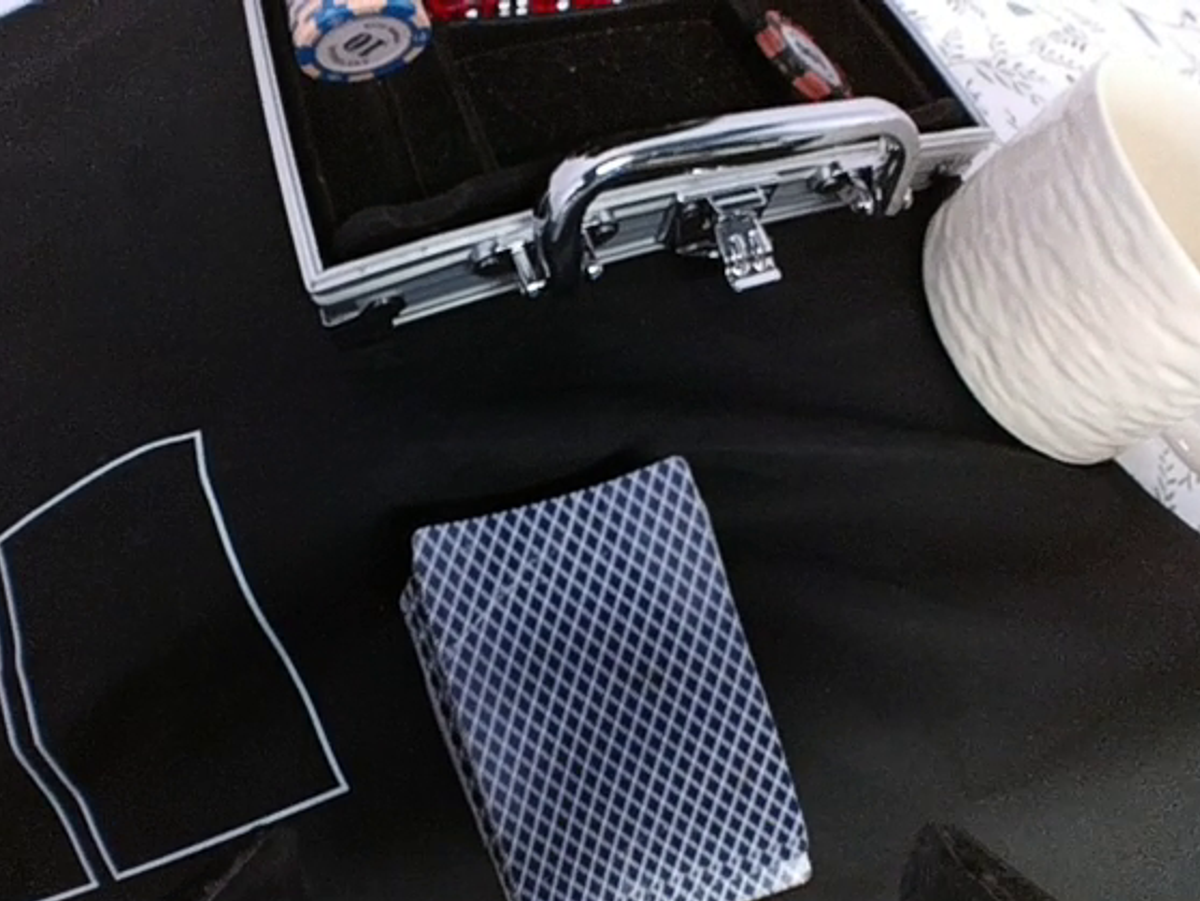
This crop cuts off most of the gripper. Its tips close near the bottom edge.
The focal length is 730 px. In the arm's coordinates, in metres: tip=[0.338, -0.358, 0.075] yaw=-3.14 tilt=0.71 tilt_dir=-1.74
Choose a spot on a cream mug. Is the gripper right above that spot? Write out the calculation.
Cream mug: at (1110, 269)
Where the gripper would land: (575, 826)
Error right in the image ≈ 0.116 m
Error up in the image ≈ 0.113 m
Image right, in the arm's axes = (cos(yaw), sin(yaw)) = (cos(-3.14), sin(-3.14)) = (-1.000, -0.002)
Image up, in the arm's axes = (-sin(yaw), cos(yaw)) = (0.002, -1.000)
Move = error right * image right + error up * image up = 0.116 * (-1.000, -0.002) + 0.113 * (0.002, -1.000) = (-0.116, -0.113) m
New position = tip + move = (0.338, -0.358) + (-0.116, -0.113) = (0.222, -0.471) m
Distance to move = sqrt((-0.116)^2 + (-0.113)^2) = 0.162 m
Lined up (within 0.02 m)? 0.162 >= 0.02, so no
